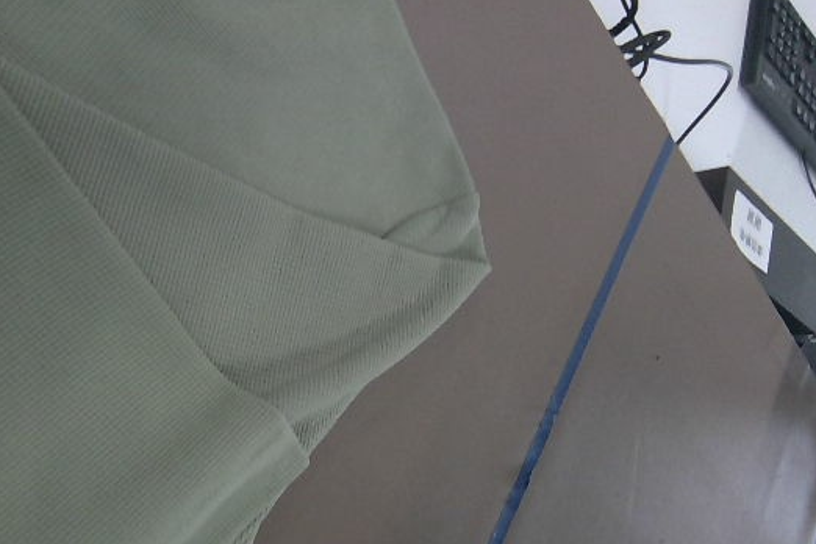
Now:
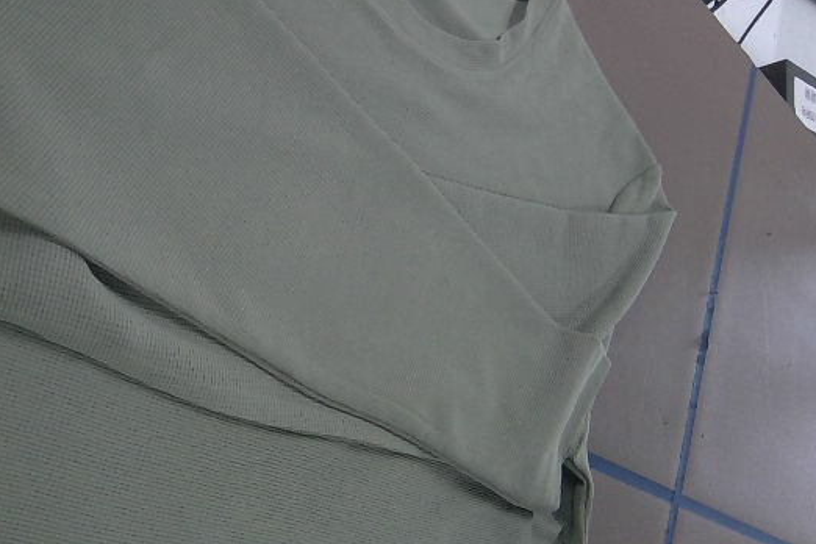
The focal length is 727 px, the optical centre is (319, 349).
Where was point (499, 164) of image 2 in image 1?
[168, 93]
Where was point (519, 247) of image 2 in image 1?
[177, 233]
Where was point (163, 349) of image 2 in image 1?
out of view
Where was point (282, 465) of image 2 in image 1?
out of view
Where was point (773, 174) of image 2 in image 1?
[676, 280]
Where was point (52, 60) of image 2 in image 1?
out of view
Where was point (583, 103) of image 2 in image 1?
[368, 71]
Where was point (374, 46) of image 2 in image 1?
out of view
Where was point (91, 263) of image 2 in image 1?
out of view
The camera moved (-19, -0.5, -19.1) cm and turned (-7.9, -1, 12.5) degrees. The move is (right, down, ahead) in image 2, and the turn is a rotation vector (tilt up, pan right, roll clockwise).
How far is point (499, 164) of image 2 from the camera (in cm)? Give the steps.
Match in image 1: (168, 93)
Lens distortion: small
With the camera's turn undone = (168, 93) rotated by (7.9, 1, -12.5) degrees = (107, 17)
Disparity in x = 107 − 499 = -392 px
Pixels from centre = 107 − 319 = -212 px
Depth = (focal length × move right − pixels from centre × move ahead) ÷ disparity = (727 × (-19) − (-212) × (-19.1)) ÷ (-392) = (-13813 − 4049.2) ÷ (-392) = -17862.2 ÷ (-392) = 45.6 cm
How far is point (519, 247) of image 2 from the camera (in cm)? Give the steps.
Match in image 1: (177, 233)
Lens distortion: small
With the camera's turn undone = (177, 233) rotated by (7.9, 1, -12.5) degrees = (153, 162)
Disparity in x = 153 − 519 = -366 px
Pixels from centre = 153 − 319 = -166 px
Depth = (focal length × move right − pixels from centre × move ahead) ÷ disparity = (727 × (-19) − (-166) × (-19.1)) ÷ (-366) = (-13813 − 3170.6) ÷ (-366) = -16983.6 ÷ (-366) = 46.4 cm
